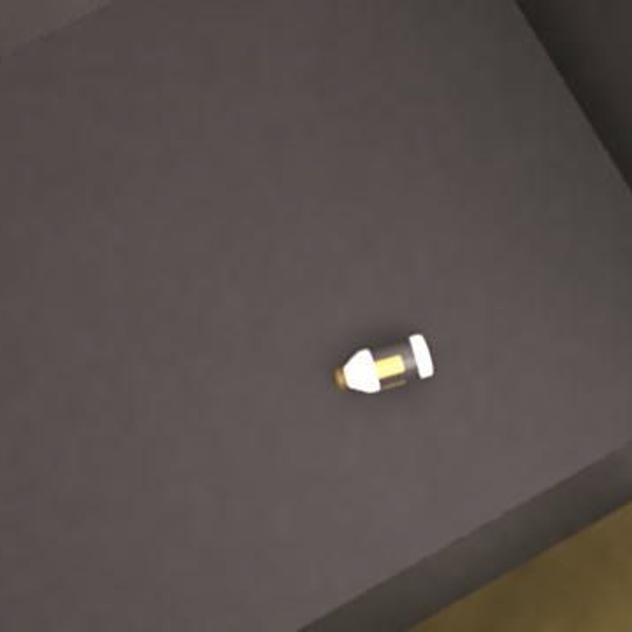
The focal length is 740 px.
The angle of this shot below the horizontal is 82°.
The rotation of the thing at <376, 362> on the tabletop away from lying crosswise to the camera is 16°.
